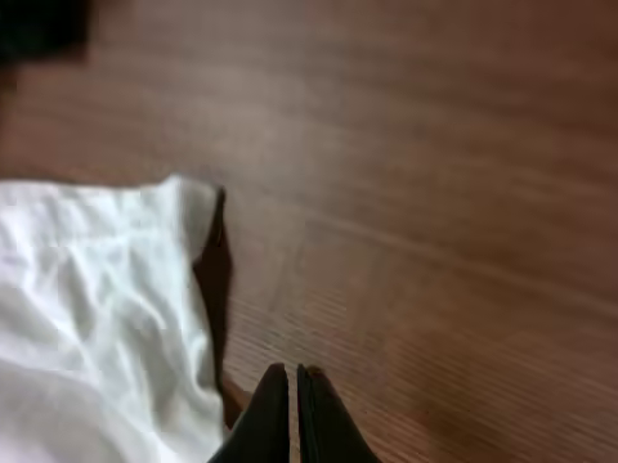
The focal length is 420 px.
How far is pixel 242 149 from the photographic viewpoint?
151 millimetres

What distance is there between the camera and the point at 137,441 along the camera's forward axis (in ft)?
0.520

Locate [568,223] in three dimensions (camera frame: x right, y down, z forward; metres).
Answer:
(0.073, -0.002, 0.118)

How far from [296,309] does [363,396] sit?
3.6 cm

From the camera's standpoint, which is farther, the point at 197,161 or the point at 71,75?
the point at 71,75

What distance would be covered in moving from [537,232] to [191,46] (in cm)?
13.6

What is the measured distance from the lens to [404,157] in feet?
0.434

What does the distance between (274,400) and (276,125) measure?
0.100m

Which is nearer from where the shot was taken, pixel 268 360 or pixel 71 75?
pixel 268 360

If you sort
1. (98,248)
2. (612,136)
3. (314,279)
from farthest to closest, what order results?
(98,248) > (314,279) > (612,136)

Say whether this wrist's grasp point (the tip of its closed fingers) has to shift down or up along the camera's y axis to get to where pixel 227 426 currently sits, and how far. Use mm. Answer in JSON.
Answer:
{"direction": "down", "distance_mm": 39}

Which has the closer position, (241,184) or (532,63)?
(532,63)

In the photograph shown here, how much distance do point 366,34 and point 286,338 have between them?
4.18 inches

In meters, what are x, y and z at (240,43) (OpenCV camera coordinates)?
(-0.025, -0.069, 0.151)

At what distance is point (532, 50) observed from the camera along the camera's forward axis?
0.120m

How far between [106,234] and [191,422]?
8.1cm

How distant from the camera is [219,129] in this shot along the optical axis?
6.06 inches

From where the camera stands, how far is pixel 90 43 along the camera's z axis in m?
0.174

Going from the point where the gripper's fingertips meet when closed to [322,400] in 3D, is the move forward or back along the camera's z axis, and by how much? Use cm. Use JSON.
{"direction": "back", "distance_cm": 2.3}

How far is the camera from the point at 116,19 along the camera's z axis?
169 mm

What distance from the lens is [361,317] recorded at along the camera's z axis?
0.138 meters

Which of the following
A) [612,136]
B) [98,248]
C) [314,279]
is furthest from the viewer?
[98,248]

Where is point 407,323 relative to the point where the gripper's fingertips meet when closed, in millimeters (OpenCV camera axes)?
(33, -5, 38)

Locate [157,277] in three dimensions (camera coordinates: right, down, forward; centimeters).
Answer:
(-5.8, 1.8, 15.9)

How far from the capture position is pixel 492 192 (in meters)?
0.124

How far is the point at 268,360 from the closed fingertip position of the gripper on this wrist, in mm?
57

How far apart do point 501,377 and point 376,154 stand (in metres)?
0.078
